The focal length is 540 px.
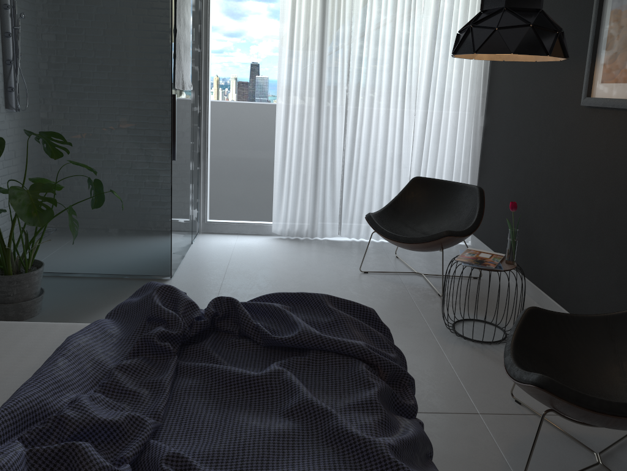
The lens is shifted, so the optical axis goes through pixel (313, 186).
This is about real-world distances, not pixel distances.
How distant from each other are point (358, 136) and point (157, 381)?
3.53m

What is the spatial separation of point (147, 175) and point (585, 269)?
278cm

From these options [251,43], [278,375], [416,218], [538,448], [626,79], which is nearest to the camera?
[278,375]

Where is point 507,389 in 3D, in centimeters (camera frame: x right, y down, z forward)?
(93, 96, 258)

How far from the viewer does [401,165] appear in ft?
15.9

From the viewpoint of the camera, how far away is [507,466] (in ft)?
6.69

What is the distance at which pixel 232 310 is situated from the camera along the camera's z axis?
183 cm

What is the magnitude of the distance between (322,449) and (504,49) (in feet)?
6.84

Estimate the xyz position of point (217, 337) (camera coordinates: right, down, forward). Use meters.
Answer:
(-0.32, 0.50, 1.80)

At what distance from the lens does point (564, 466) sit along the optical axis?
81.0 inches

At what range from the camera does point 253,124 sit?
485 centimetres

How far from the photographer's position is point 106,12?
3428 millimetres

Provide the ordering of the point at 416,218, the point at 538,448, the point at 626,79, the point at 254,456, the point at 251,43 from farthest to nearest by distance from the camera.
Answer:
the point at 251,43 → the point at 416,218 → the point at 626,79 → the point at 538,448 → the point at 254,456

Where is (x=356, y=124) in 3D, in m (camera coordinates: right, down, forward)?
(0.37, -0.55, 4.71)

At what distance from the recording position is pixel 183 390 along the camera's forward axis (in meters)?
1.51

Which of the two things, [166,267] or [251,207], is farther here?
[251,207]

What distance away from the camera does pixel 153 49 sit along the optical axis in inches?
137

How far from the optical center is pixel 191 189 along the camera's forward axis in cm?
445

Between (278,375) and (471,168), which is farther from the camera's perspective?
(471,168)

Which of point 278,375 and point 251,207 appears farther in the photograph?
point 251,207

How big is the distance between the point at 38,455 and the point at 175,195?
109 inches

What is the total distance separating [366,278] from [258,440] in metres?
2.73

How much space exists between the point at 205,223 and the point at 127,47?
6.31 ft
